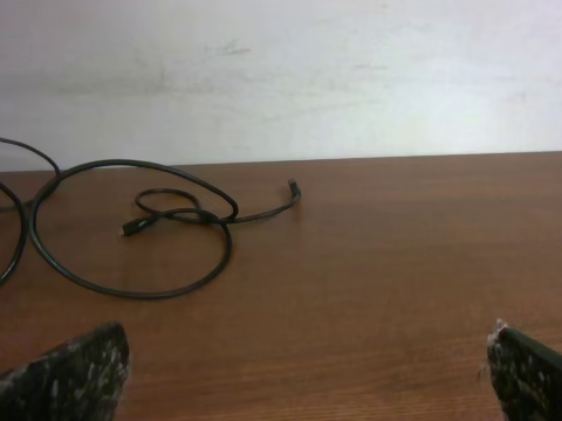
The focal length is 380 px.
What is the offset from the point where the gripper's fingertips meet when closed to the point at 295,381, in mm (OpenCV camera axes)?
(3, 92, 183)

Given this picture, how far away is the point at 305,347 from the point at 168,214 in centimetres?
26.8

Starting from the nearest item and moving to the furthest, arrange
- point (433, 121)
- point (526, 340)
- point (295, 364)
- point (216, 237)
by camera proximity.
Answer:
point (526, 340) → point (295, 364) → point (216, 237) → point (433, 121)

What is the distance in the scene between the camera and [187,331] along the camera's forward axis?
329 mm

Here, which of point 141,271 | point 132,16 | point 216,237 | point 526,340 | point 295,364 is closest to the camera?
point 526,340

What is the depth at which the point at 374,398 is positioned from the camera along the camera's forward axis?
0.857 ft

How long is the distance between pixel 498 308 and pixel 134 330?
12.59 inches

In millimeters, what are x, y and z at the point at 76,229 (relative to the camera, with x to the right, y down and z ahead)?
(-243, 23, 479)

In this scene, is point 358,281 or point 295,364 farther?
point 358,281

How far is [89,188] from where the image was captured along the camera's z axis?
57.3 cm

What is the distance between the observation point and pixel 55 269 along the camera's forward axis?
411mm

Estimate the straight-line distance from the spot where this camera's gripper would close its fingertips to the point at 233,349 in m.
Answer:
0.23

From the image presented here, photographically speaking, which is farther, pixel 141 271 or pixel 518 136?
pixel 518 136

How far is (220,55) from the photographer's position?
21.95 inches

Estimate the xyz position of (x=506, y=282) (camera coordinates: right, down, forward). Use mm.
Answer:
(221, 71, 352)

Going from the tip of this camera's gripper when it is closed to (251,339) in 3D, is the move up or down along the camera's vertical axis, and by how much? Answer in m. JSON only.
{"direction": "down", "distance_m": 0.072}

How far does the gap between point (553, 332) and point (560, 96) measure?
466 millimetres

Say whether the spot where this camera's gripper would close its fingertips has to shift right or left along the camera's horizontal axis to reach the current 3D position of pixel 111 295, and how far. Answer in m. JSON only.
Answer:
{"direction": "left", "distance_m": 0.166}

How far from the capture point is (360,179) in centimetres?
56.2

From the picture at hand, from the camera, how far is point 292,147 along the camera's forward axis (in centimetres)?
62.7

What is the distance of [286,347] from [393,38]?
1.511 ft

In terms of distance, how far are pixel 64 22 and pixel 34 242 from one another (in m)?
0.30

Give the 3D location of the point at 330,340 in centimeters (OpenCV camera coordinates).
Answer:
(4.1, 10.7, 30.8)

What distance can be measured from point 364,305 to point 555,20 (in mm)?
528

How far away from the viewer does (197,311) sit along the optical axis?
13.66 inches

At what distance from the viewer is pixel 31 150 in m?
0.63

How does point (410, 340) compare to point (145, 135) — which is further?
point (145, 135)
